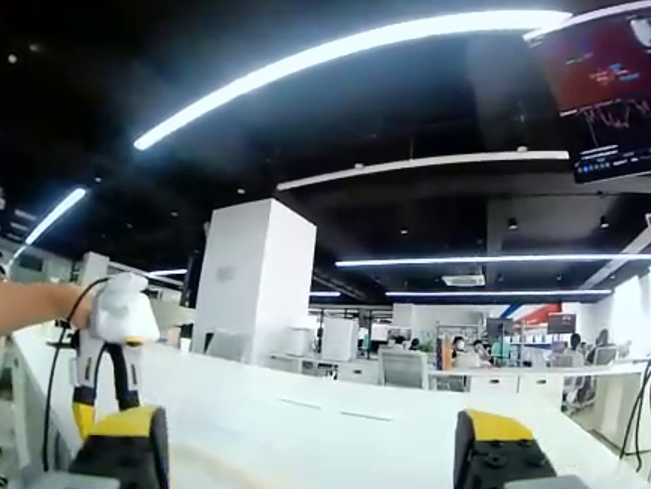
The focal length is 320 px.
Question: Is it the case that pixel (154, 392) is closer to the camera than pixel (467, 380)?
Answer: yes

Question: If you measured from the camera, would pixel (376, 12) or pixel (78, 346) be closer? Answer in a sentence.
Answer: That would be pixel (78, 346).

Question: Compute the norm of the vector from pixel (392, 245) to pixel (466, 323). (Unit: metres) Tell me briefly.
Answer: About 2.06 meters.

